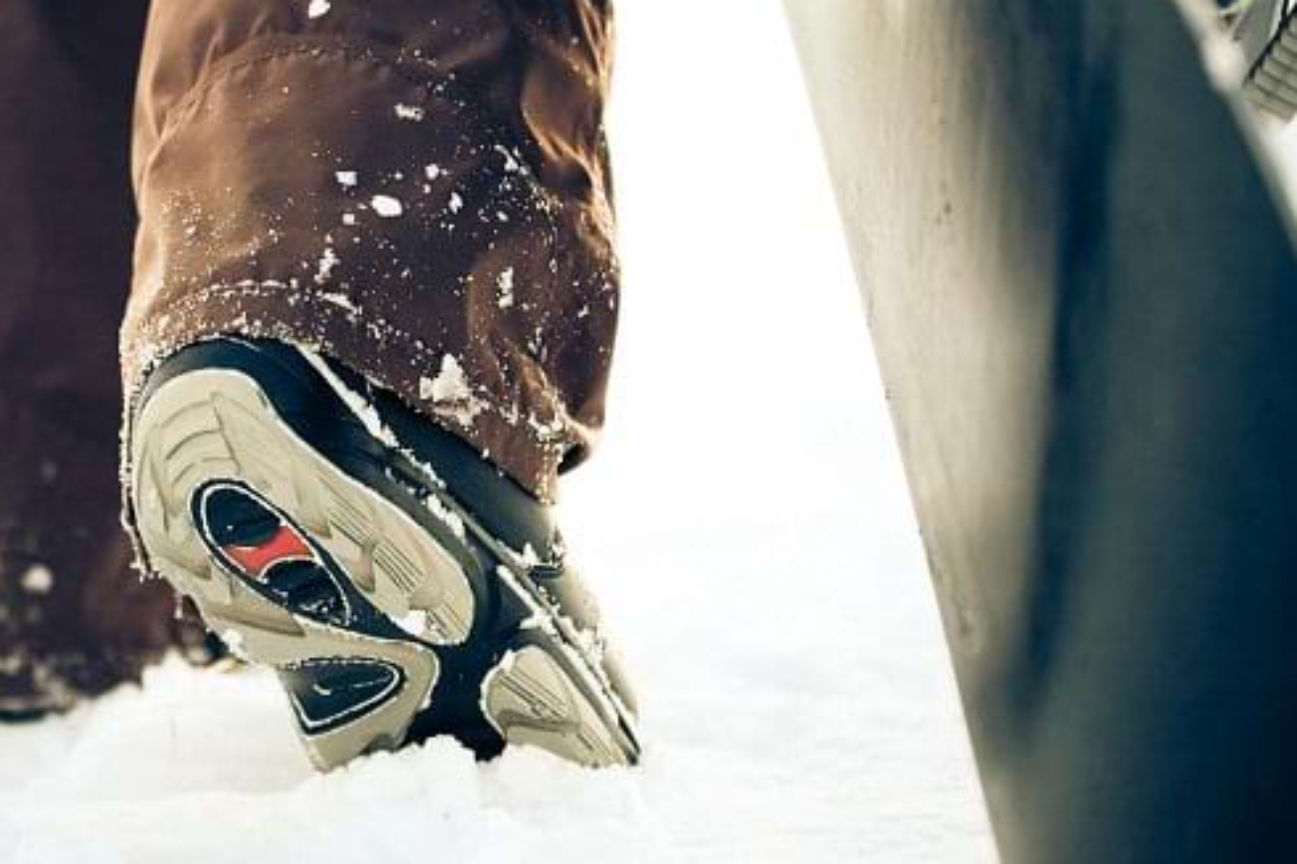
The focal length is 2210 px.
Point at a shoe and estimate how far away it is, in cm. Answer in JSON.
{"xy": [368, 561], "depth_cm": 74.4}
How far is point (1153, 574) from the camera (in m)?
0.591
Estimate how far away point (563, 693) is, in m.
0.790
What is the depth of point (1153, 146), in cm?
58.7
